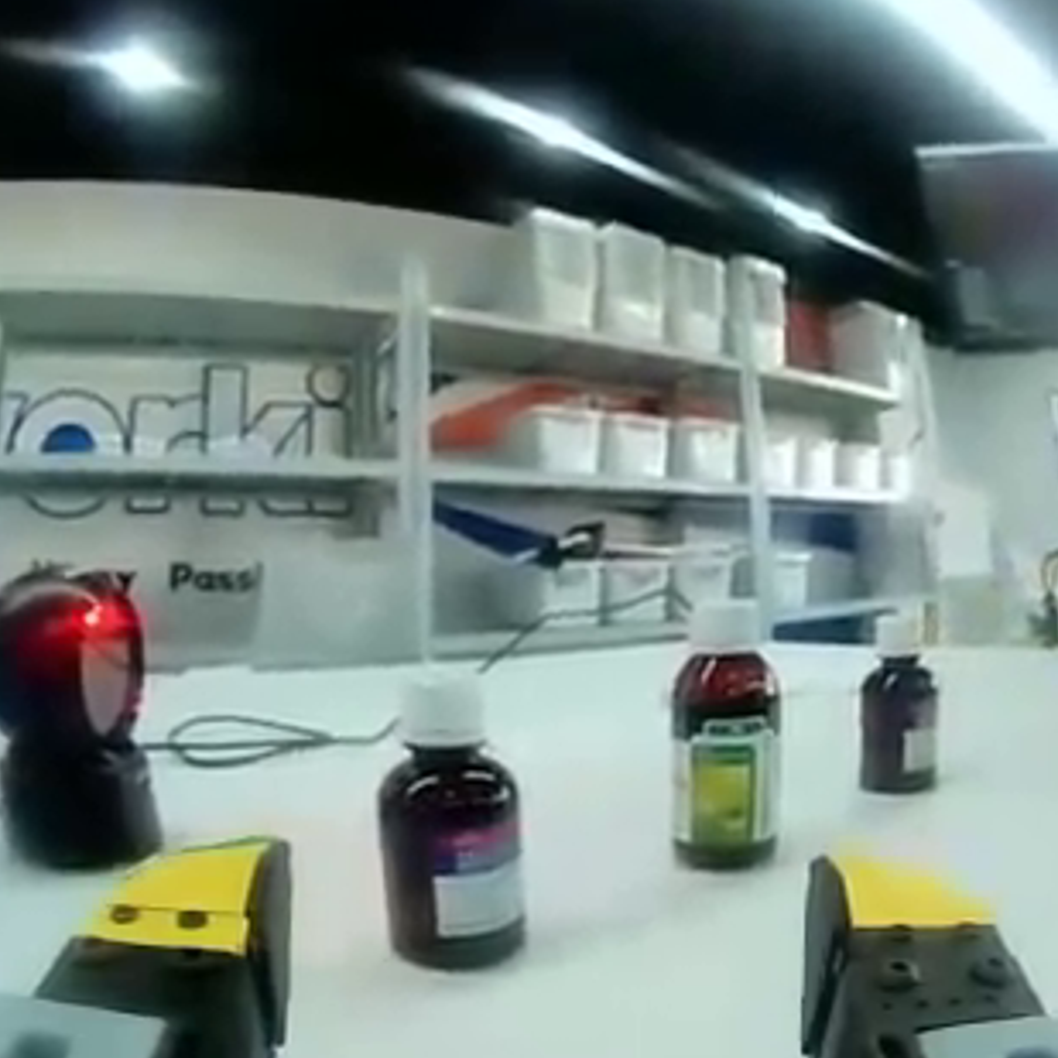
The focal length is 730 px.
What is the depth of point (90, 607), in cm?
28.6
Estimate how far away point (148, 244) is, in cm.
151.7
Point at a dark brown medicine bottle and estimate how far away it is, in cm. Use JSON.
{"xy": [453, 885], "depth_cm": 21.0}
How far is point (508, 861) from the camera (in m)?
0.222
